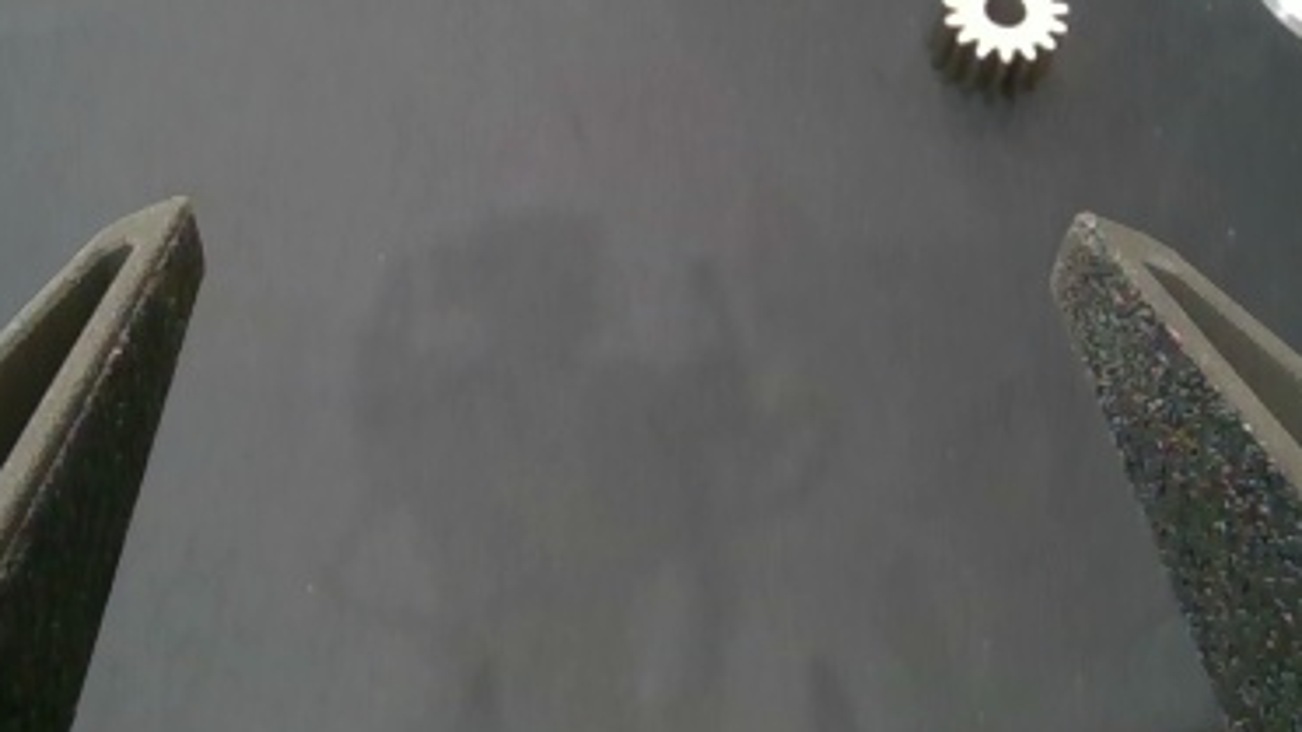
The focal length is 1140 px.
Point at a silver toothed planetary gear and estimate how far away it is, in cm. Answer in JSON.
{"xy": [999, 33], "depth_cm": 39.9}
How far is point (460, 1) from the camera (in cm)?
45.7
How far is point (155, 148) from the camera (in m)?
0.444
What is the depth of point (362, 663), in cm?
36.4
